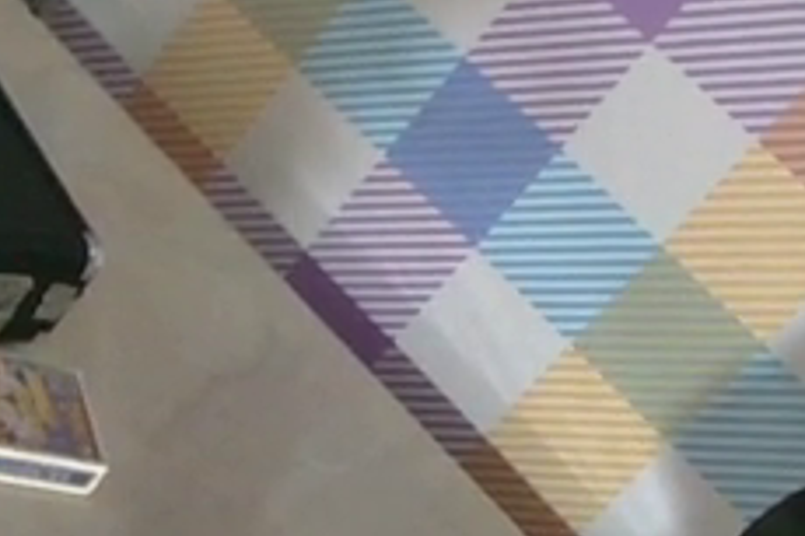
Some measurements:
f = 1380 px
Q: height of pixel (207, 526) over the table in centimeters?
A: 0.0 centimeters
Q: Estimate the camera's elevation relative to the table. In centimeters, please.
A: 38.5 centimeters
